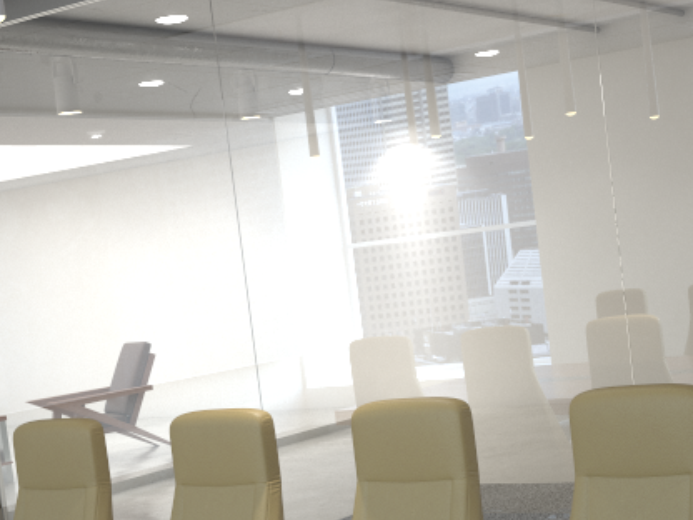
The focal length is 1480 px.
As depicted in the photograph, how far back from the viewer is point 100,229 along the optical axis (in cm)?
782

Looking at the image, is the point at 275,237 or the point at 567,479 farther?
the point at 275,237

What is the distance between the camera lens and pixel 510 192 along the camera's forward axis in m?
6.43

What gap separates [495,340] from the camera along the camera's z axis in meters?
6.52

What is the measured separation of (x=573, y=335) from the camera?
20.7 feet

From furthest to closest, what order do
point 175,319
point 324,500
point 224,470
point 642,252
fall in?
1. point 175,319
2. point 324,500
3. point 642,252
4. point 224,470

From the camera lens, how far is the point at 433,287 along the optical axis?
6.68m

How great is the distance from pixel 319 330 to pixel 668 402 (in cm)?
307

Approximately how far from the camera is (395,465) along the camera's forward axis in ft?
15.5

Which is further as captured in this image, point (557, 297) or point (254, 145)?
point (254, 145)

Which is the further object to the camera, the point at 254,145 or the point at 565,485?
the point at 254,145

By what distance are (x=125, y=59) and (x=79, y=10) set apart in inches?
15.8

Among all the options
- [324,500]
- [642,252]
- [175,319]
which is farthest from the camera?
[175,319]

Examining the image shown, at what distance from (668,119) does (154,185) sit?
9.15 ft

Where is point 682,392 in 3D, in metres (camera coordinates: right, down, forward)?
(0.96, 0.38, 4.16)

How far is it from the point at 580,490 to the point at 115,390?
400 cm

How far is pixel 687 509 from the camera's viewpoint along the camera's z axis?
413cm

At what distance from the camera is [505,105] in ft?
21.0

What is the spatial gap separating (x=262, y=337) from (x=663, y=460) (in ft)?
11.0

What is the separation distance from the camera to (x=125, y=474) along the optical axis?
7848 millimetres

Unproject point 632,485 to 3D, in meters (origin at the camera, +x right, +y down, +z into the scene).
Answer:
(0.83, 0.66, 4.25)

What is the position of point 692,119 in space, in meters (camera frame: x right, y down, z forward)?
(1.39, -0.56, 5.94)

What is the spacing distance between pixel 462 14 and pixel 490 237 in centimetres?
98
